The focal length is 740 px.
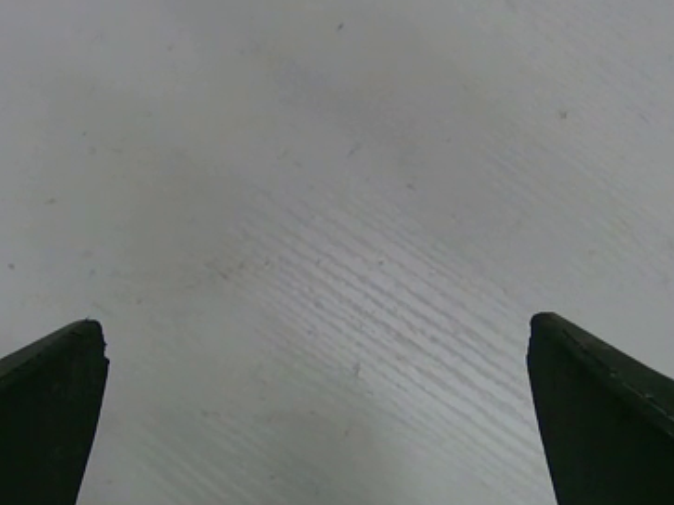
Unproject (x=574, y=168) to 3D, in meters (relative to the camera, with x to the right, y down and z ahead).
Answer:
(0.084, -0.030, 0.260)

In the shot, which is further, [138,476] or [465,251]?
[465,251]

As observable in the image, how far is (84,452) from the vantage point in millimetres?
138

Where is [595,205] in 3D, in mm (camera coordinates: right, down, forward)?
(91, -17, 257)

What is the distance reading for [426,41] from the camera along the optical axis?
0.864 ft

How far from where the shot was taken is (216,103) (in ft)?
0.82

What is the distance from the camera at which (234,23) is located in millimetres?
256

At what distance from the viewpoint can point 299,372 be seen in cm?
23.4

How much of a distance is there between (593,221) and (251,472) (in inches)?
5.63

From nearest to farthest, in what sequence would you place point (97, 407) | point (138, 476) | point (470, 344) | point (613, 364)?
point (613, 364) → point (97, 407) → point (138, 476) → point (470, 344)

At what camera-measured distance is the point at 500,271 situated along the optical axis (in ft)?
0.81

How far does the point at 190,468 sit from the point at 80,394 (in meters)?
0.10

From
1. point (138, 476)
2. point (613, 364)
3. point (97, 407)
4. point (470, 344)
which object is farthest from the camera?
point (470, 344)

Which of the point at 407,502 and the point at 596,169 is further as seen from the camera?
the point at 596,169

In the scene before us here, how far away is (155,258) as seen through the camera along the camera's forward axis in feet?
0.77

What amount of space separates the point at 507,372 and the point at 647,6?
15.2 centimetres

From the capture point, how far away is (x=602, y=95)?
0.27m

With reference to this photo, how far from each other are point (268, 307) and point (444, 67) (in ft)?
0.35

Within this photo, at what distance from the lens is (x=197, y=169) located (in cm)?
24.4

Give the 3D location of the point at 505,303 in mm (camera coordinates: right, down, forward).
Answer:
(57, 17, 246)

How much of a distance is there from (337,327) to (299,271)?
22 millimetres

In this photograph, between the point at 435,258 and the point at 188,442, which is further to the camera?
the point at 435,258

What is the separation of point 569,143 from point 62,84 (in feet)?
0.58
